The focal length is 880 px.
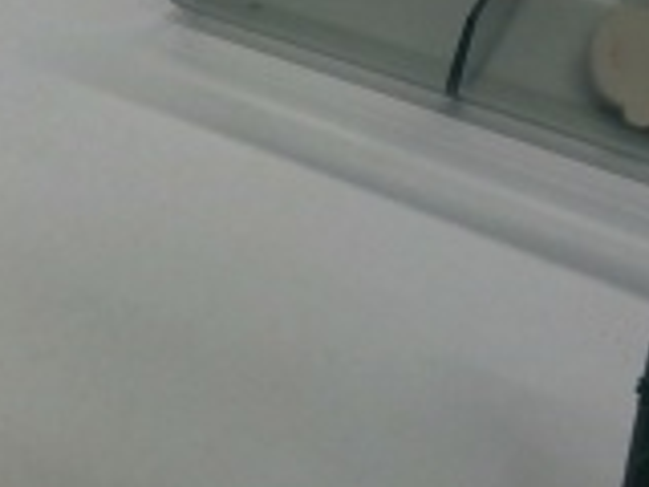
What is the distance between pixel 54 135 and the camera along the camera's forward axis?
0.554 ft

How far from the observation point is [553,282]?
159 millimetres

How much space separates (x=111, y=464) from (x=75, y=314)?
2.8 cm

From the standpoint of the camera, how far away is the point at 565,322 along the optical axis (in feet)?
0.505

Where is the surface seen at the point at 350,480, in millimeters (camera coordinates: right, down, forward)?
(3, 35, 132)

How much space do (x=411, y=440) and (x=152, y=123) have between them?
0.260 ft

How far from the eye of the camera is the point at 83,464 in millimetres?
128

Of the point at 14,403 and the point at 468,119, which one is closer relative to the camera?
the point at 14,403

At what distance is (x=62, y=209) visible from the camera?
0.158 meters

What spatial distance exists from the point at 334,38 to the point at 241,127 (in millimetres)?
25

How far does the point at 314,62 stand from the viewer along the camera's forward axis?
0.187 m

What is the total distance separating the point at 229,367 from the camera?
0.142m

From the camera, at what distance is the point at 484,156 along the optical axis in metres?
0.175

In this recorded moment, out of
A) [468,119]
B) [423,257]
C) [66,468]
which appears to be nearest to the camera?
[66,468]

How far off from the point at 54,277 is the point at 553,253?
85 mm

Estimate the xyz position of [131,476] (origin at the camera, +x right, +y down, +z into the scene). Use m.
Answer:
(-0.029, 0.035, 0.128)

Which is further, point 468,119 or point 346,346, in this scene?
point 468,119

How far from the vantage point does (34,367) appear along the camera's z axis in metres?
0.137

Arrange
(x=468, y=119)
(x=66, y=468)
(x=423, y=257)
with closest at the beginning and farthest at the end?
(x=66, y=468) → (x=423, y=257) → (x=468, y=119)

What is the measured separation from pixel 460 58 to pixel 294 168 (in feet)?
0.111

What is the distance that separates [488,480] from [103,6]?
0.127 meters

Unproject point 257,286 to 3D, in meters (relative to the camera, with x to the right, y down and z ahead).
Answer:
(-0.012, 0.007, 0.152)

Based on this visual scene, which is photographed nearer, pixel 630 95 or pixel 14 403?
pixel 14 403
